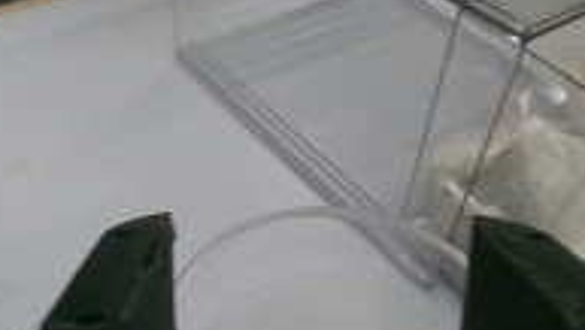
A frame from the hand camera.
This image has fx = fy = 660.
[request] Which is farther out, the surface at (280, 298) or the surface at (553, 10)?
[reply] surface at (553, 10)
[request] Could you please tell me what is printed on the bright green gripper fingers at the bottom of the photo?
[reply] The fingers are black, not green, and no print is visible.
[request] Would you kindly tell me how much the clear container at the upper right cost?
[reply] I can't tell from the photo.
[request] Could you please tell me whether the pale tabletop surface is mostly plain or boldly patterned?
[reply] Mostly plain
